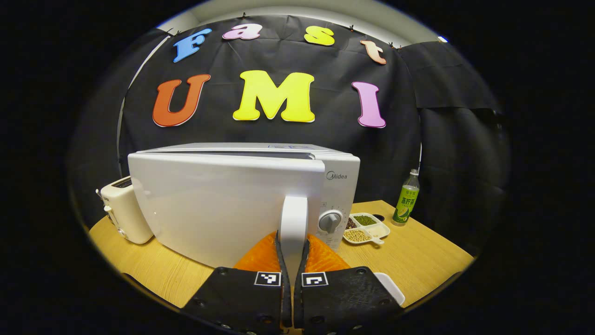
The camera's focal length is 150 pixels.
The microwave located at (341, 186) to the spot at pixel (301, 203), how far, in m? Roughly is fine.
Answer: roughly 0.10 m
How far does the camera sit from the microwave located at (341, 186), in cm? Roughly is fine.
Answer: That's 20 cm.
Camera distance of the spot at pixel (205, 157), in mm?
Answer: Looks like 123 mm.
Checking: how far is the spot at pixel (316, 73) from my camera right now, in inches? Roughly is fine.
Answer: That's 22 in.
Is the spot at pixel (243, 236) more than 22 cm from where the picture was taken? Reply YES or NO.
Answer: NO
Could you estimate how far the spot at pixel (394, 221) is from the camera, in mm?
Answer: Somewhere near 372 mm.
